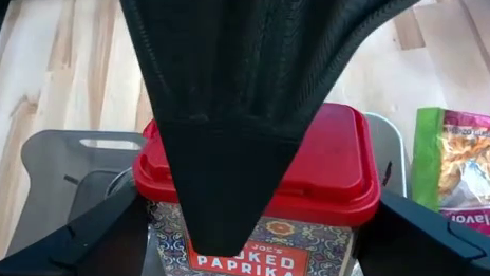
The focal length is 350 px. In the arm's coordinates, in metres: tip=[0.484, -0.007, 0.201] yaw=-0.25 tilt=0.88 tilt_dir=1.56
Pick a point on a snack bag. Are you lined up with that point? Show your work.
Snack bag: at (487, 167)
Spot straight below the gripper: (254, 198)
Error right in the image: about 0.123 m
Error up in the image: about 0.049 m
Image right, in the arm's axes = (cos(yaw), sin(yaw)) = (cos(-0.25), sin(-0.25)) = (0.969, -0.247)
Image up, in the arm's axes = (-sin(yaw), cos(yaw)) = (0.247, 0.969)
Move = error right * image right + error up * image up = 0.123 * (0.969, -0.247) + 0.049 * (0.247, 0.969) = (0.131, 0.017) m
Target = tip + move = (0.484, -0.007) + (0.131, 0.017) = (0.615, 0.010) m
Length of the move = sqrt(0.131^2 + 0.017^2) = 0.132 m
Lined up (within 0.02 m)? 0.132 >= 0.02, so no
